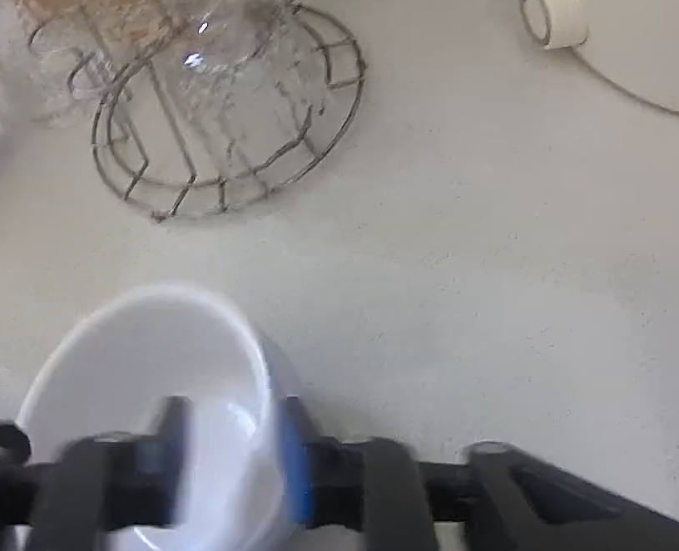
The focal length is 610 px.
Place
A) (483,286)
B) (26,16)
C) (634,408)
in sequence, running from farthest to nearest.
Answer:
(26,16) → (483,286) → (634,408)

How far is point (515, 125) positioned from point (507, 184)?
0.120ft

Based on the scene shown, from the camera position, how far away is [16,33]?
31.1 centimetres

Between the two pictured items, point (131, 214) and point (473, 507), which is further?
point (131, 214)

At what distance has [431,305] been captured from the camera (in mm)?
268

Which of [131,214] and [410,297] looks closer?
[410,297]

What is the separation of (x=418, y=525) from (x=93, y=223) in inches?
11.86

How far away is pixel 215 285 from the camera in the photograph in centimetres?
29.4

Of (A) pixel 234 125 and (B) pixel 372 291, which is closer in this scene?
(B) pixel 372 291

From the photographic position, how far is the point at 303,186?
30.9 cm

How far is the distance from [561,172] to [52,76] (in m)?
0.30

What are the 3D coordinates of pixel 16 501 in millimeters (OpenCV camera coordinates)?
(-47, 35, 79)

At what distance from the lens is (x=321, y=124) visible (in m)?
0.32

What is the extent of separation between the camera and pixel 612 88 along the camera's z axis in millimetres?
299

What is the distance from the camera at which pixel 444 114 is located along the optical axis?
312 millimetres

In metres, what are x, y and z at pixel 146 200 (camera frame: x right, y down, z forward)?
(-0.106, -0.042, 0.326)

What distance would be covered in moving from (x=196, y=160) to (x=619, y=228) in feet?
0.73

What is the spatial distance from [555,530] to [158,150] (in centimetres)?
31.8

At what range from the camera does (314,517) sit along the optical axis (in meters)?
0.09

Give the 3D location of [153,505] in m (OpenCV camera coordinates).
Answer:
(-0.028, 0.037, 0.089)

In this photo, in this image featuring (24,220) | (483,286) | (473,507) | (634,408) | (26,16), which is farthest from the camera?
(24,220)

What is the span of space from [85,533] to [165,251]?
0.26 m

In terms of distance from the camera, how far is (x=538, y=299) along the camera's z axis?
25.9 cm
